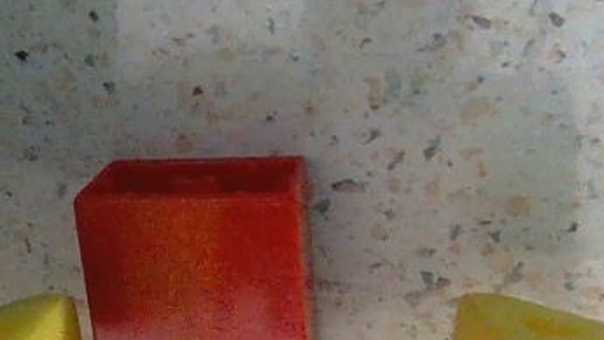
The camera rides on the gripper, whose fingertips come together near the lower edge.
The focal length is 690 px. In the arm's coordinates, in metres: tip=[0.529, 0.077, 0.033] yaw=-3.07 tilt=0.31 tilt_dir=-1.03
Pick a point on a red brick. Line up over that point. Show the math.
Red brick: pixel (200, 293)
Going straight down, the gripper lands at: (267, 317)
Offset right in the picture ≈ -0.009 m
Offset up in the picture ≈ 0.004 m
Picture right, in the arm's axes = (cos(yaw), sin(yaw)) = (cos(-3.07), sin(-3.07)) = (-0.997, -0.072)
Picture up, in the arm's axes = (-sin(yaw), cos(yaw)) = (0.072, -0.997)
Move = offset right × picture right + offset up × picture up = -0.009 × (-0.997, -0.072) + 0.004 × (0.072, -0.997) = (0.009, -0.003) m
New position = tip + move = (0.529, 0.077) + (0.009, -0.003) = (0.538, 0.074) m
Distance to move = √(0.009² + (-0.003)²) = 0.009 m
Lined up before the move (within 0.02 m)? 0.009 < 0.02, so yes
